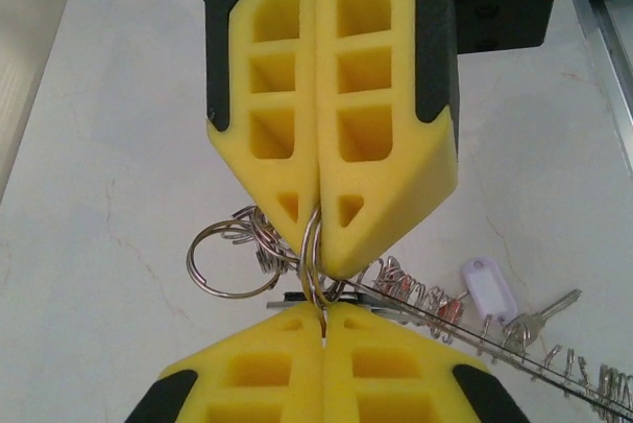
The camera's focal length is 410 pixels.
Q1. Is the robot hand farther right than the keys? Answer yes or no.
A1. No

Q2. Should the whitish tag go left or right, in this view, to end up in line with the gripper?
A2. Left

